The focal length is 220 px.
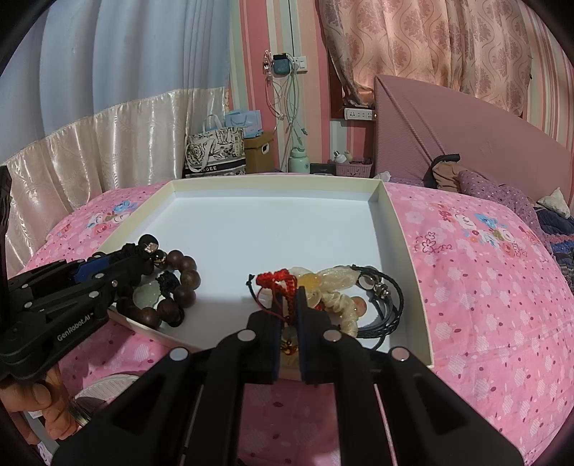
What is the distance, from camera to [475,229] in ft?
0.69

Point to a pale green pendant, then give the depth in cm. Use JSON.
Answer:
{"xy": [147, 295], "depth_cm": 17.0}

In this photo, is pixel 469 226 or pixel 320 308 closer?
pixel 320 308

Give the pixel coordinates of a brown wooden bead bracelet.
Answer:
(179, 283)

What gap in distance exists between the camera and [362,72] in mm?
837

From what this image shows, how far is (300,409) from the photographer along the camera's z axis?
0.10 m

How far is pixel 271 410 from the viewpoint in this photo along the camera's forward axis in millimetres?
104

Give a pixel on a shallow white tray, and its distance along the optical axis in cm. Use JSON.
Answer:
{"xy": [272, 222], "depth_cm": 26.2}

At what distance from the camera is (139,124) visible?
524 mm

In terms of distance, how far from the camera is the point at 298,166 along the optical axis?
1.15 m

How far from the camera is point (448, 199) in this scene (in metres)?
0.28

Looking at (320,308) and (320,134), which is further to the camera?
(320,134)

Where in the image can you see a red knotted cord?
[278,281]

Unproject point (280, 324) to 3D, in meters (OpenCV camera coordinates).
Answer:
(-0.003, 0.038, 0.090)

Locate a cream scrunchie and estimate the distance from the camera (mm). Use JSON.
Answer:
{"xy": [337, 286], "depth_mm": 142}

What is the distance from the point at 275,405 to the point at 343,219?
0.684 feet

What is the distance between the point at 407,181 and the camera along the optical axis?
3.063ft

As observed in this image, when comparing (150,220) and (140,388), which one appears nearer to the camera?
(140,388)

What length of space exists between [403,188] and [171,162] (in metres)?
0.71

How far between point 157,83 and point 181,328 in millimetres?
760

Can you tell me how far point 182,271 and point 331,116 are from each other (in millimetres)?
1105

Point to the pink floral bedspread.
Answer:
(484,286)

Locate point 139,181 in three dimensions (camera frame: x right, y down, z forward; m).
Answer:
(-0.509, -0.185, 0.618)
